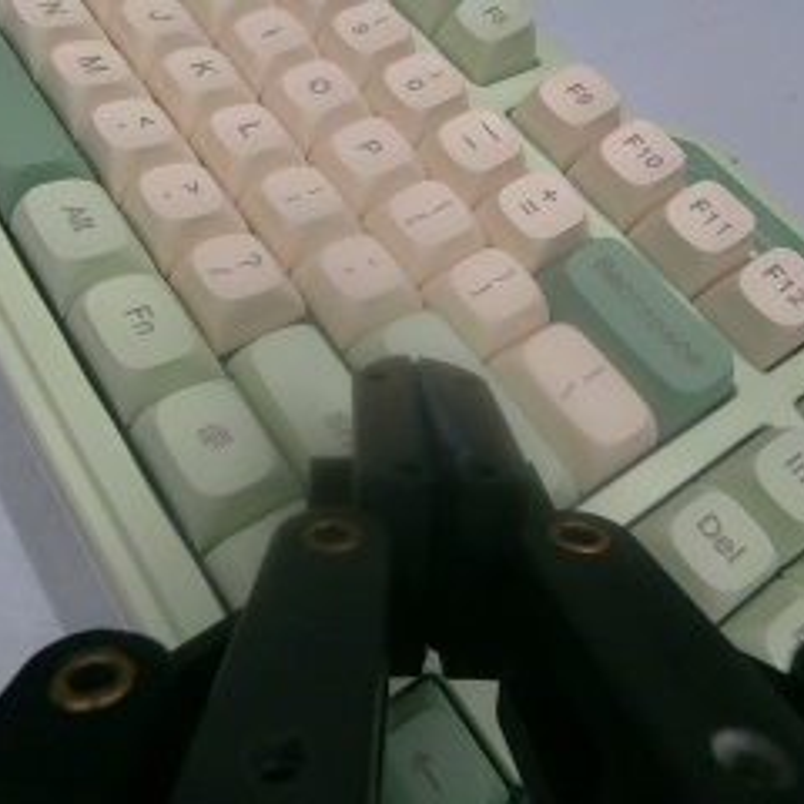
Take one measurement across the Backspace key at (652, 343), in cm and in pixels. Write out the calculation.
Real size ~ 3.6 cm
Endpoints: (570, 256), (713, 408)
Apparent size = sqrt((713 - 570)**2 + (408 - 256)**2) = 209 px
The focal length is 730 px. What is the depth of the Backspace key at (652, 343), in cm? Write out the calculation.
Depth = focal length * real size / apparent size = 730 * 3.6 / 209 = 12.6 cm
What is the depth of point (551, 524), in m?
0.074
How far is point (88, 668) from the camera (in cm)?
6.1
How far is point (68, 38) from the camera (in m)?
0.144
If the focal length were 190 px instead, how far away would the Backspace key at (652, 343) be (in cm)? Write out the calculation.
Depth = focal length * real size / apparent size = 190 * 3.6 / 209 = 3.3 cm
